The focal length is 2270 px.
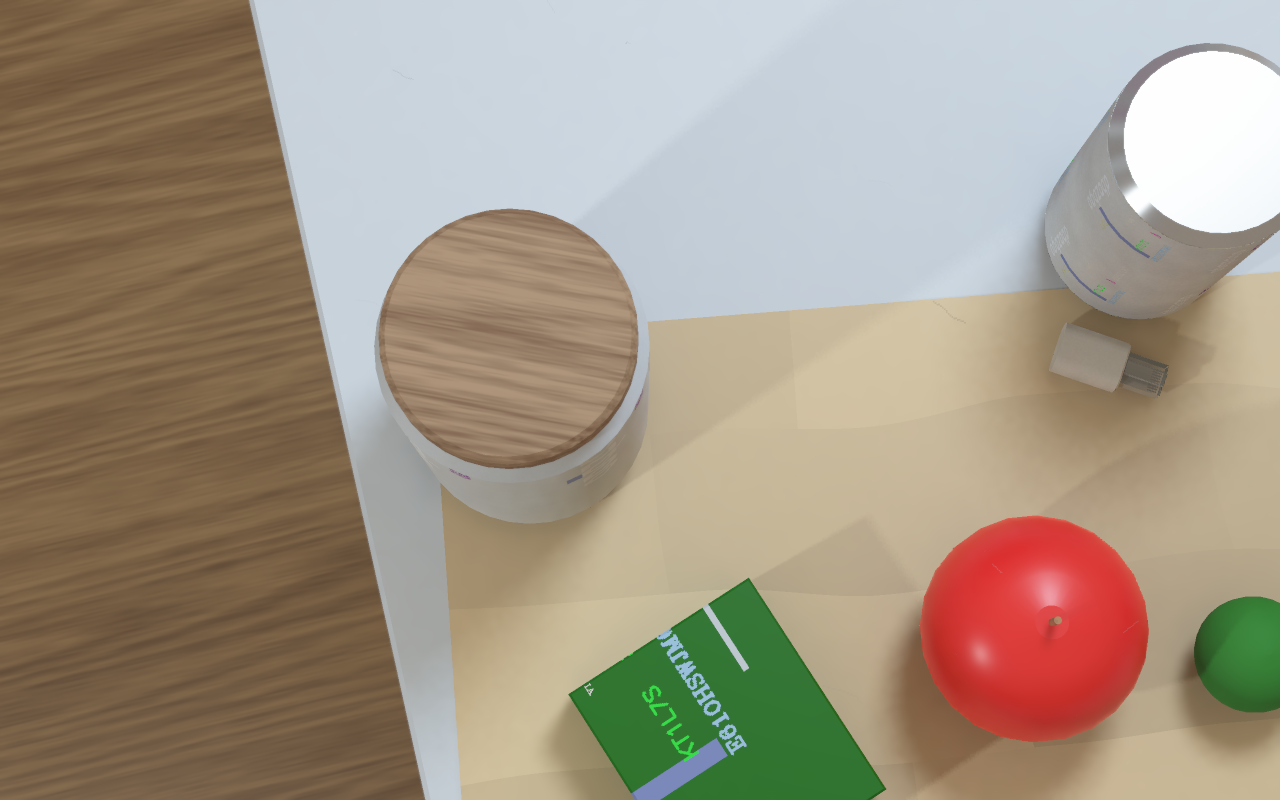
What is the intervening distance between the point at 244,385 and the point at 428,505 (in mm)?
813

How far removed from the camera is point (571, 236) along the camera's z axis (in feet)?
2.217

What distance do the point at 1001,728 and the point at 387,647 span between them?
2.849ft

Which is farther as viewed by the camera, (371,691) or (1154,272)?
(371,691)

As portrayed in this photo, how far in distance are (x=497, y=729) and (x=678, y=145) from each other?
8.68 inches

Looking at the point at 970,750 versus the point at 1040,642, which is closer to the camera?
the point at 1040,642

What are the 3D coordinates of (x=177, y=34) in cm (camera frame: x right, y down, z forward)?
(-33.3, -26.3, 163.5)

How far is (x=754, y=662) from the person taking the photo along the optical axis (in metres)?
0.770

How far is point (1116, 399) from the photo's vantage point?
0.814m

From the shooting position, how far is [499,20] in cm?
83.7

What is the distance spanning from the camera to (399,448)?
812 millimetres

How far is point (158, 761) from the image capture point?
61.18 inches

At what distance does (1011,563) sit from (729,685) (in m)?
0.104

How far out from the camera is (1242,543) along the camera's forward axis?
2.645 ft

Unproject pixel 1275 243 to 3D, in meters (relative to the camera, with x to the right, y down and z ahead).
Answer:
(0.230, -0.057, 0.824)

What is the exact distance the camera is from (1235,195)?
2.299ft

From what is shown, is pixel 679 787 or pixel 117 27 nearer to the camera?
pixel 679 787
